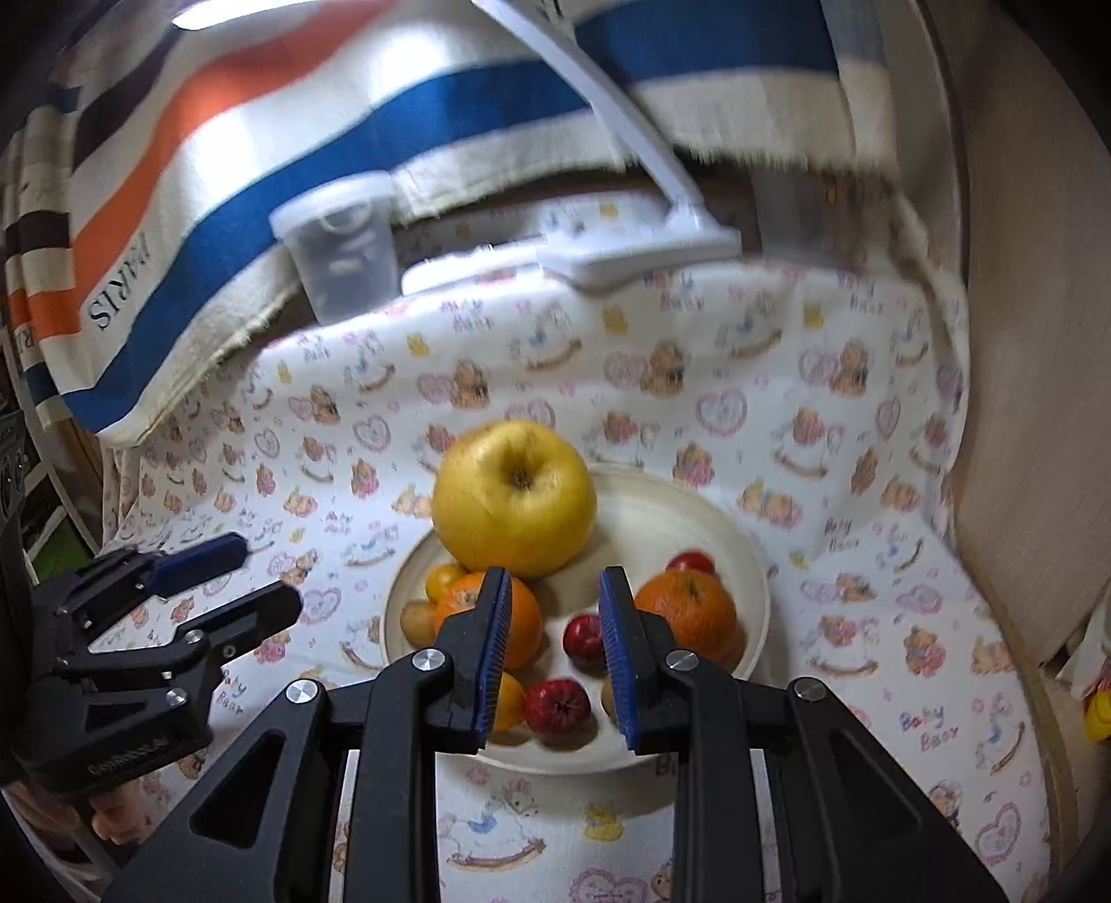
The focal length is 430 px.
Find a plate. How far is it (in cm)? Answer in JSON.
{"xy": [650, 519], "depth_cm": 25.9}
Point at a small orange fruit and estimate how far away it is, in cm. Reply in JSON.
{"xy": [692, 600], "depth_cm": 16.5}
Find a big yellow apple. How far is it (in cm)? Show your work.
Pixel: (514, 503)
Edge pixels: (435, 486), (595, 510)
Size in the image = √((595 - 435)² + (510 - 486)²) = 162 px
Real size ≈ 8.1 cm
Depth = focal length × real size / size in the image = 430 × 8.1 / 162 = 21.5 cm
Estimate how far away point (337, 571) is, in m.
0.270
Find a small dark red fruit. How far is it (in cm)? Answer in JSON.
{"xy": [557, 706], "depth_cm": 15.0}
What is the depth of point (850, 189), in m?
0.181
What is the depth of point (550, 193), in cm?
31.0
